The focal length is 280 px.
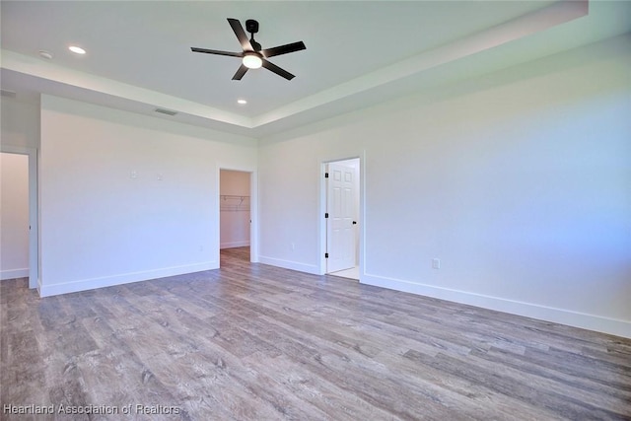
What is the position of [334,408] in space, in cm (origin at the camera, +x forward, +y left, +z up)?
(176, -12, -123)

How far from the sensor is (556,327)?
115 inches

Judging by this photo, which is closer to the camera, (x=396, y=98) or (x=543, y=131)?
(x=543, y=131)

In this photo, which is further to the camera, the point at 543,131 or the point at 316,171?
the point at 316,171

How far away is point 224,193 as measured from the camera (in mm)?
8938

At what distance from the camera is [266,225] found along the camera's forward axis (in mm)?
6441

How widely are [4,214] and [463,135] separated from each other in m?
7.64

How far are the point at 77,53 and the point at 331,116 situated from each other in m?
3.58

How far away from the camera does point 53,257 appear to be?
4.07 m

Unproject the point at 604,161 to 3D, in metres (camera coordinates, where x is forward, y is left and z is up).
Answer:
(2.79, -2.85, 0.49)

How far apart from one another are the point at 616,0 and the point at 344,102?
2.89 meters

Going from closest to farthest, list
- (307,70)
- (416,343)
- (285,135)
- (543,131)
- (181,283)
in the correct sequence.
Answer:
(416,343), (543,131), (307,70), (181,283), (285,135)

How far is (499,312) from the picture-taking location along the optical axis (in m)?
3.35

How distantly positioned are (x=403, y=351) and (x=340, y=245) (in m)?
3.32

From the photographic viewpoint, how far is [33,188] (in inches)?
174

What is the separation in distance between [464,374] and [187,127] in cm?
566

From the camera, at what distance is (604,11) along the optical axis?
2379 mm

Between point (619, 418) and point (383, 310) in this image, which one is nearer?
point (619, 418)

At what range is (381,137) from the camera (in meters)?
4.48

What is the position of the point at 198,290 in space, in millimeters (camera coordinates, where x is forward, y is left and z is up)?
(4316, 1781, -1217)

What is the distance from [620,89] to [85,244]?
687cm

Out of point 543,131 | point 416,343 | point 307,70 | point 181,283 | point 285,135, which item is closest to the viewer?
point 416,343

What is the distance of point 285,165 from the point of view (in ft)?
19.8
